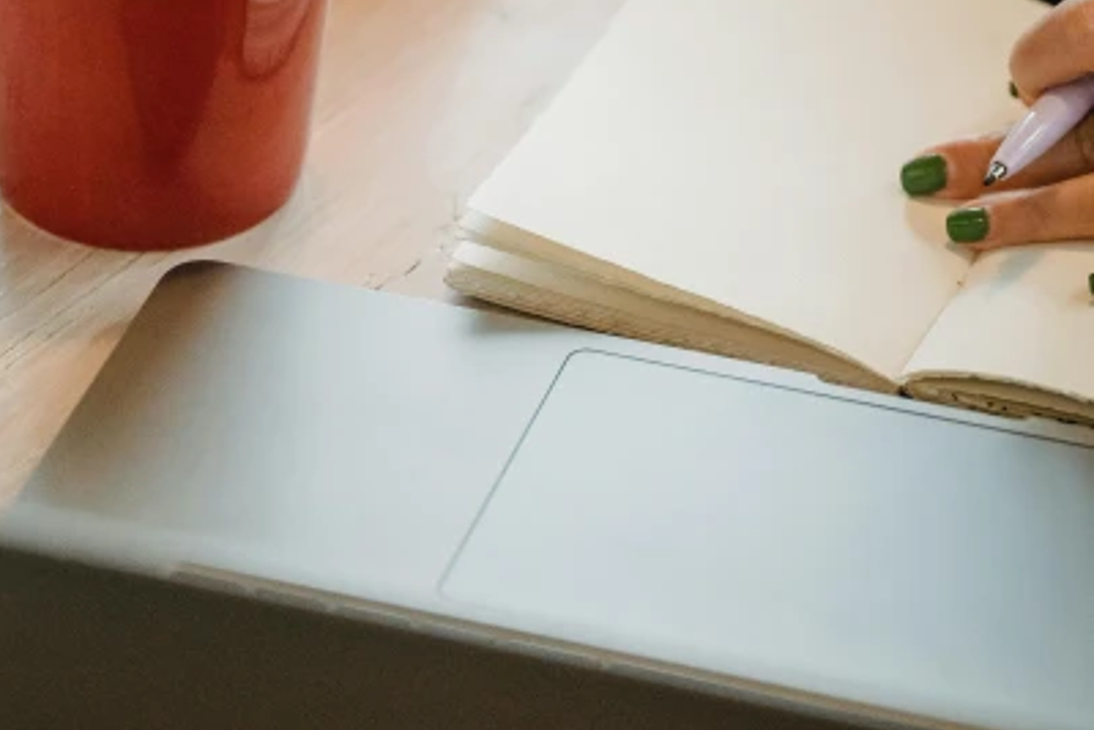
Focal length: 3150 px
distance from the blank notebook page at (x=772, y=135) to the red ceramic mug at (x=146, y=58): 17 cm
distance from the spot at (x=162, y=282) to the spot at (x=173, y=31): 6 cm
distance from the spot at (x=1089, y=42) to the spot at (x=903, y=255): 7 cm
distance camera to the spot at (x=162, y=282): 70 cm
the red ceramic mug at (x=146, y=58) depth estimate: 67 cm
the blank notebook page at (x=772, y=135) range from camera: 75 cm
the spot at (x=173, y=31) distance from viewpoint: 66 cm
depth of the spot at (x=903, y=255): 72 cm
